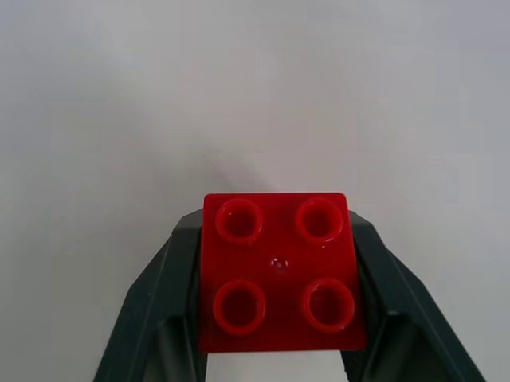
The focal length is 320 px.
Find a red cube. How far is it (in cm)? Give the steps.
Location: (280, 282)
Edges: (280, 193), (283, 349)
Size in the image = sqrt((283 - 280)**2 + (349 - 193)**2) = 156 px
Actual size ~ 3.2 cm
Distance from the camera = focal length * actual size / size in the image = 320 * 3.2 / 156 = 6.6 cm
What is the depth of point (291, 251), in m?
0.067
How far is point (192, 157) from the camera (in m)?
0.135
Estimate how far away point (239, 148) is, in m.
0.138
